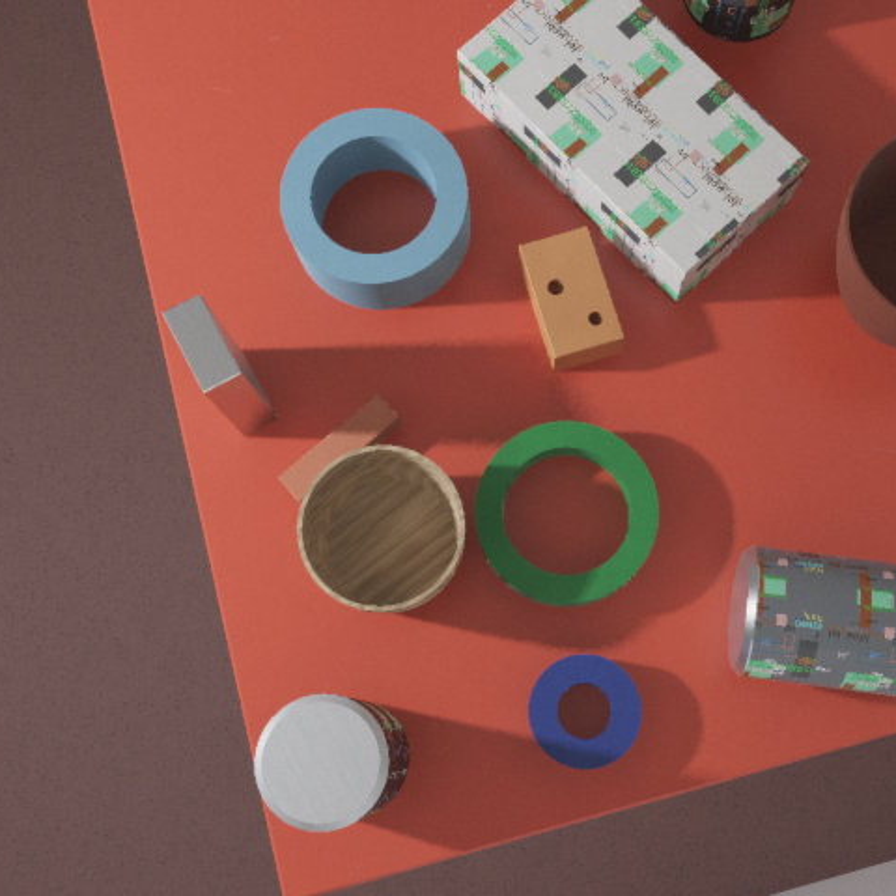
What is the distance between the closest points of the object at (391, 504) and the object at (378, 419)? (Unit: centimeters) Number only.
0.8
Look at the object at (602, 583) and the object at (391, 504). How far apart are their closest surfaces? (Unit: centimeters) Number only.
0.7
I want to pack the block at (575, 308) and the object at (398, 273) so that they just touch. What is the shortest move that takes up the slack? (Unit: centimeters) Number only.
3.4
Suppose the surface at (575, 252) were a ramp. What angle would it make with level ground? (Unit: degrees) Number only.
0
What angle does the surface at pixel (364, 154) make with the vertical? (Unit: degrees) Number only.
0
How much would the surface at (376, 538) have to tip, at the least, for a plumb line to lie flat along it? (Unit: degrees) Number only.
90
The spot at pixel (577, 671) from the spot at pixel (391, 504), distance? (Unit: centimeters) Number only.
15.0
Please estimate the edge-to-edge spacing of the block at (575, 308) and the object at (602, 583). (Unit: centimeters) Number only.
3.7
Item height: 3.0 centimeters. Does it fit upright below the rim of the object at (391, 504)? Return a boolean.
True
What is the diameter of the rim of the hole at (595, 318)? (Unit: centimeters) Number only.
0.9
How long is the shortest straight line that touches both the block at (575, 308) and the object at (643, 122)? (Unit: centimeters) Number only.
1.3
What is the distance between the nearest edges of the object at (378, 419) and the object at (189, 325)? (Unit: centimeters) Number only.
3.3
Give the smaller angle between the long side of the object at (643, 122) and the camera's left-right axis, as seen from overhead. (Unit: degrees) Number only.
48
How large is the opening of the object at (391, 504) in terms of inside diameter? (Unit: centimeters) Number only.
8.8
